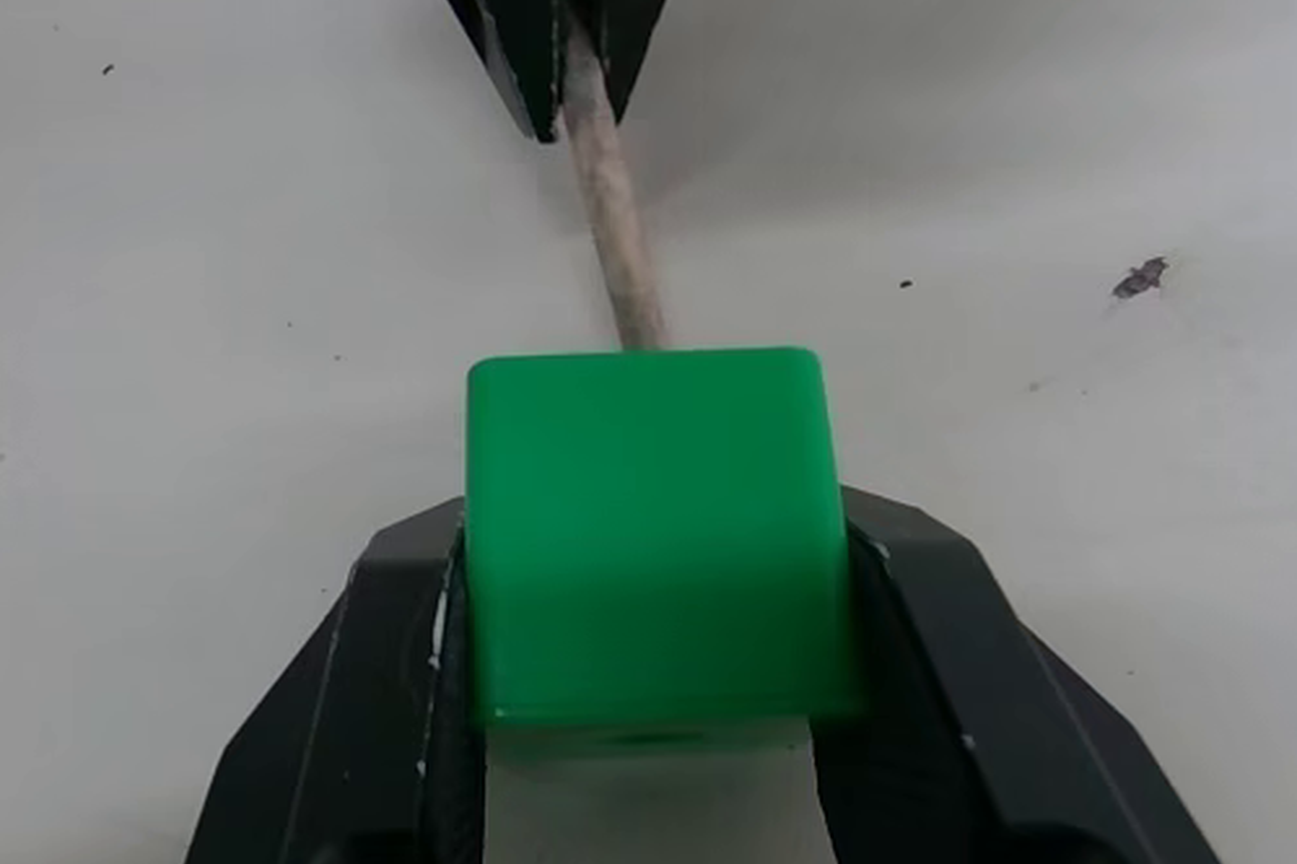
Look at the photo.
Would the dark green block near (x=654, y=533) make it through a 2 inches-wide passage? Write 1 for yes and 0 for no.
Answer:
1
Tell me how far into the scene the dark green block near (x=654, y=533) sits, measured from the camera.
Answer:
about 74 millimetres
